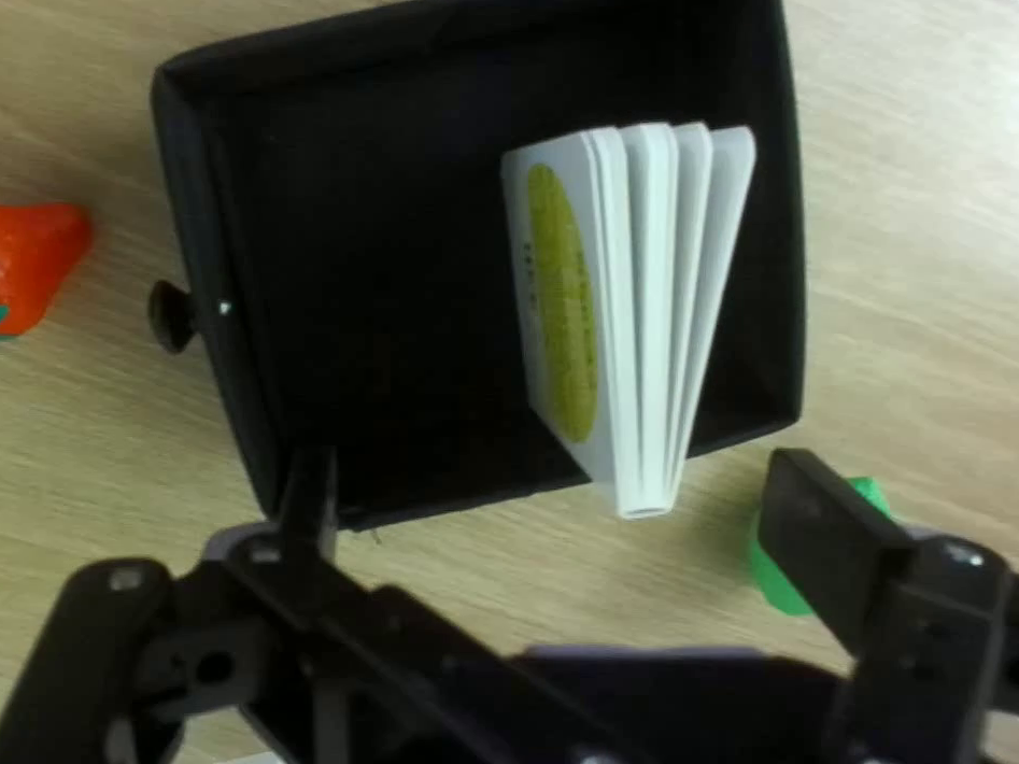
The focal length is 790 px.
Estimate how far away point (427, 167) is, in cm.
27.5
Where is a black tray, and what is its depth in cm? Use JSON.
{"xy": [338, 122], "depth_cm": 26.9}
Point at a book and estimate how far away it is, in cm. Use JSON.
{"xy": [625, 197], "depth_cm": 17.6}
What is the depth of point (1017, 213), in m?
0.292
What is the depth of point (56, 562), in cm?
31.0
